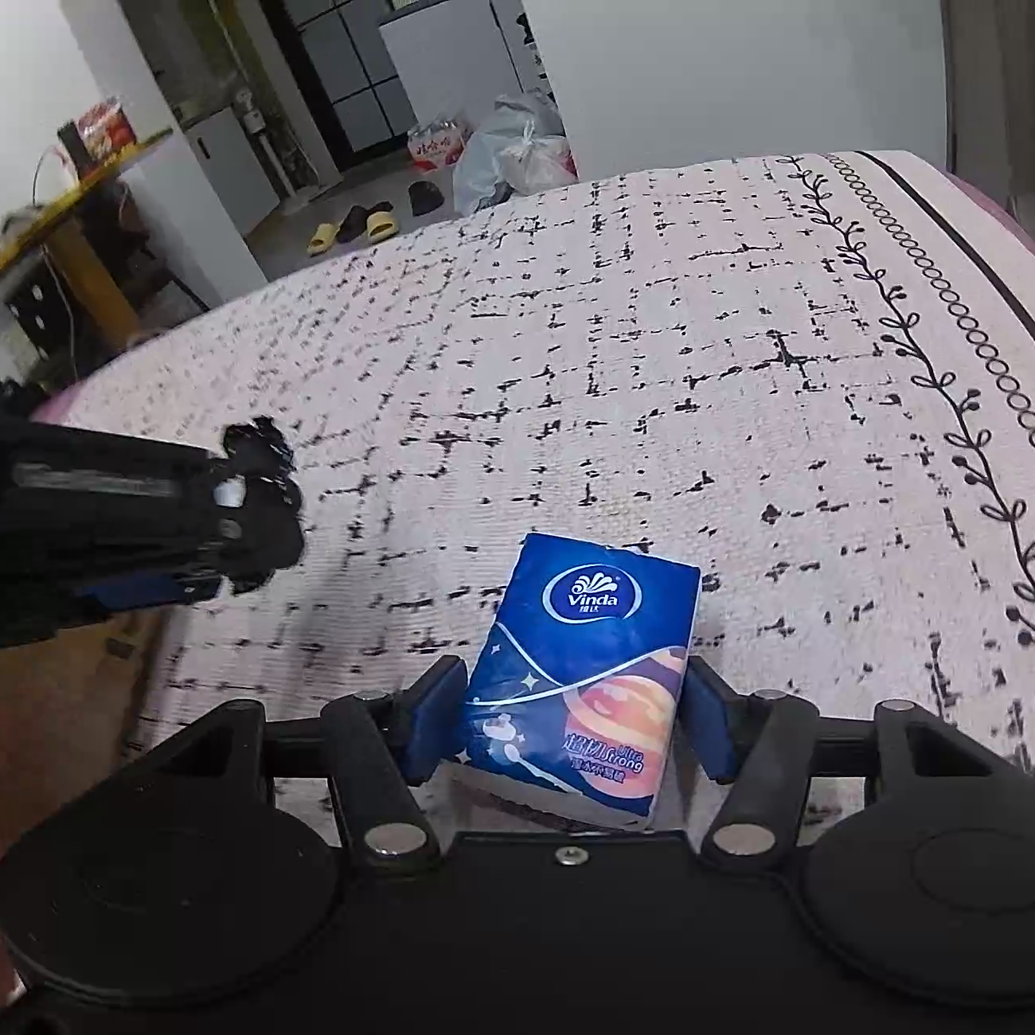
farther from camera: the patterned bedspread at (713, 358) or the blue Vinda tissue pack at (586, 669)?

The farther one is the patterned bedspread.

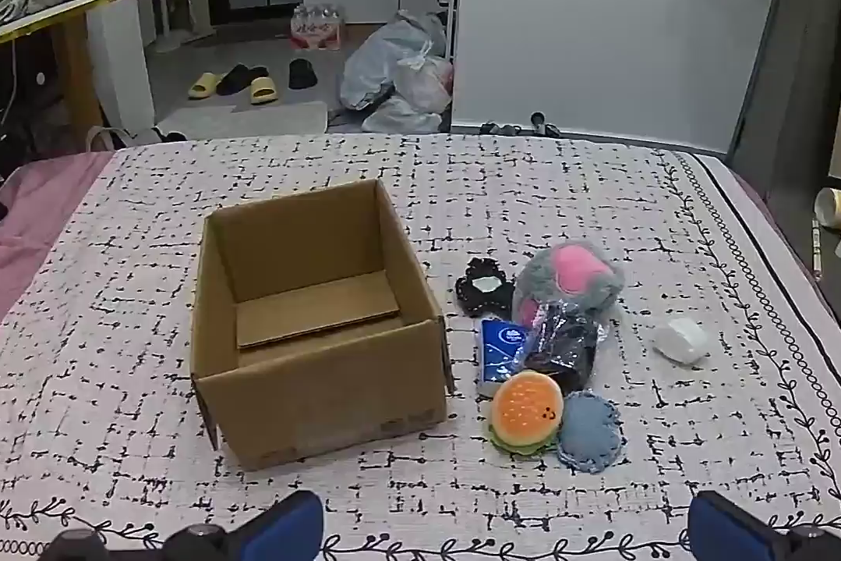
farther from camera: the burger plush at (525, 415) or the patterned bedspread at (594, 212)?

The farther one is the patterned bedspread.

